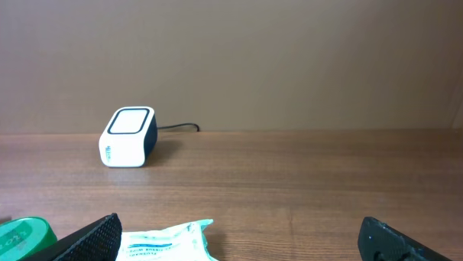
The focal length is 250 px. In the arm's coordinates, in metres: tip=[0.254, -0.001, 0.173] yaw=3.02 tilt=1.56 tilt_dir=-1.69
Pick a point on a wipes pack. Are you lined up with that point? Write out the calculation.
Wipes pack: pixel (166, 252)
Going straight down, the gripper lands: below the image
Gap right in the image ≈ -0.084 m
Gap up in the image ≈ 0.120 m
Image right, in the arm's axes = (cos(yaw), sin(yaw)) = (cos(3.02), sin(3.02)) = (-0.993, 0.121)
Image up, in the arm's axes = (-sin(yaw), cos(yaw)) = (-0.121, -0.993)
Move = gap right × image right + gap up × image up = -0.084 × (-0.993, 0.121) + 0.120 × (-0.121, -0.993) = (0.069, -0.129) m
New position = tip + move = (0.254, -0.001) + (0.069, -0.129) = (0.323, -0.130) m
Distance to move = √(0.069² + (-0.129)²) = 0.146 m
Lined up (within 0.02 m)? 0.146 ≥ 0.02, so no
